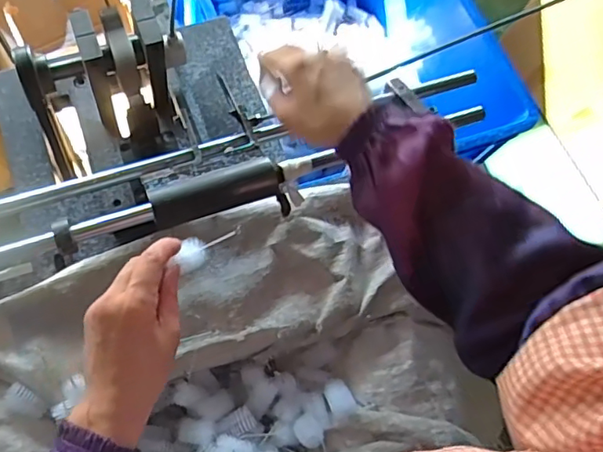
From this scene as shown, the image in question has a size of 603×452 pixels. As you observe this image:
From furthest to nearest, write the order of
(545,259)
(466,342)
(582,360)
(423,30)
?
(423,30)
(466,342)
(545,259)
(582,360)

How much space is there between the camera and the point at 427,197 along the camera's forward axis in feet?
1.34

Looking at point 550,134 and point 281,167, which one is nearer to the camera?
point 281,167

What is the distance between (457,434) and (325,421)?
0.434 feet

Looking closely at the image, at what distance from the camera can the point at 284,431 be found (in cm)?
58.0

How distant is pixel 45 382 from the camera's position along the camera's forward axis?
527 millimetres

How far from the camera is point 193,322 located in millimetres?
575

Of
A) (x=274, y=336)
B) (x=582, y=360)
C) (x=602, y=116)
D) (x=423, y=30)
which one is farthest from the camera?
(x=602, y=116)

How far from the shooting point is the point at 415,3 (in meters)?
0.98

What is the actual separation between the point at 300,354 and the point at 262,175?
0.24m

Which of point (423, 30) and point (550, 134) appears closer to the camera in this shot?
point (423, 30)

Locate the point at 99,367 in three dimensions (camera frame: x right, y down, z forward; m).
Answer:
(-0.139, 0.098, 0.367)

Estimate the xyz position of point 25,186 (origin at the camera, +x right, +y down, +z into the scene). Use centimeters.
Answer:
(-31.9, -4.6, 59.8)

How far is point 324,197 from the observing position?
624mm

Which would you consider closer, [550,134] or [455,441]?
[455,441]

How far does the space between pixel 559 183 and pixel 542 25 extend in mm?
438

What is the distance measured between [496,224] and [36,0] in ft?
3.61

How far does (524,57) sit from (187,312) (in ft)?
3.98

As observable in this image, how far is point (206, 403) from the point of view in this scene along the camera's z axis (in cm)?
57.9

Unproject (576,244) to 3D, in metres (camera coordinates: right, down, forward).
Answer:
(0.180, 0.012, 0.401)

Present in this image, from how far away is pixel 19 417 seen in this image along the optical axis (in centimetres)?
52.2

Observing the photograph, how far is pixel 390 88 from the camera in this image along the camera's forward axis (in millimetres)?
600

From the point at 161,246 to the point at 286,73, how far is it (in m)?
0.17
